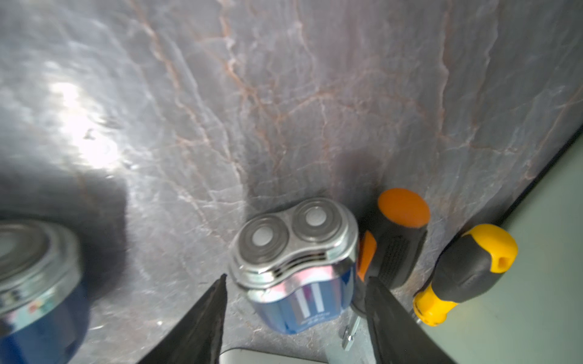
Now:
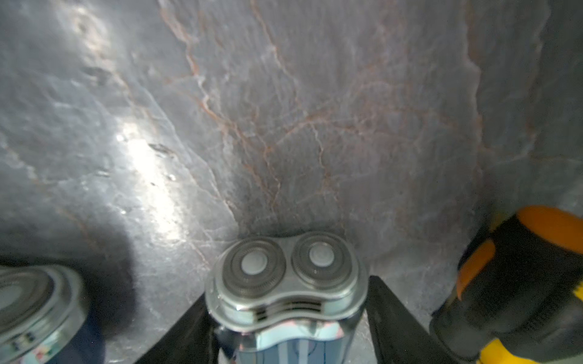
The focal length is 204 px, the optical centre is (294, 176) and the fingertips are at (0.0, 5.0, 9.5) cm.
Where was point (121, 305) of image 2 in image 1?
[109, 267]
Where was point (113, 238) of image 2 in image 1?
[112, 194]
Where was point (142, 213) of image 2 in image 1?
[149, 169]
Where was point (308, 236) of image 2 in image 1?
[303, 204]
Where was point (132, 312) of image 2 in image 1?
[120, 275]
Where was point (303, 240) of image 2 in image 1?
[299, 208]
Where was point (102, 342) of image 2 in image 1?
[88, 305]
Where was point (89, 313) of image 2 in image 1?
[84, 272]
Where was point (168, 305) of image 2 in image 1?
[159, 267]
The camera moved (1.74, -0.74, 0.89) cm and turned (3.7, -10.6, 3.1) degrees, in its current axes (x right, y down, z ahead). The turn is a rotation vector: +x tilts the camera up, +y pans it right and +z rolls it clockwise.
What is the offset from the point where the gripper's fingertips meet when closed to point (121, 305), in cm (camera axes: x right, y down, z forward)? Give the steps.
Match in image 1: (109, 267)
Lens distortion: small
Without the rotation = (109, 267) rotated by (-3.7, 10.6, -3.1) degrees = (169, 278)
Shift in x = 169 - 121 = 48 px
Pixels from centre = 169 - 294 = -125 px
Depth = (focal length * move right - pixels from centre * move ahead) / shift = (204 * 1.74 - (-125) * 0.89) / 48 = (354.96 - (-111.25)) / 48 = 466.21 / 48 = 9.7 cm
Right of the camera ~ -8.3 cm
Down from the camera ~ 5.8 cm
Offset = (right, down, depth) - fingertips = (-8.3, 5.8, 9.7) - (0.0, 5.0, 9.5) = (-8.3, 0.8, 0.2) cm
Between the fingers? no
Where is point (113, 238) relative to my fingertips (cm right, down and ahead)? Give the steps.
Match in image 1: (112, 194)
Lens distortion: small
Without the rotation = (112, 194) rotated by (-3.7, 10.6, -3.1) degrees = (171, 212)
Shift in x = 171 - 113 = 58 px
Pixels from centre = 171 - 294 = -123 px
Depth = (focal length * move right - pixels from centre * move ahead) / shift = (204 * 1.74 - (-123) * 0.89) / 58 = (354.96 - (-109.47)) / 58 = 464.43 / 58 = 8.0 cm
Right of the camera = (x - centre x) * depth / focal length = (113 - 294) * 8.0 / 204 = -7.1 cm
Down from the camera = (y - centre y) * depth / focal length = (238 - 176) * 8.0 / 204 = 2.4 cm
Offset = (right, down, depth) - fingertips = (-7.1, 2.4, 8.0) - (0.0, 5.0, 9.5) = (-7.1, -2.6, -1.5) cm
Between the fingers? no
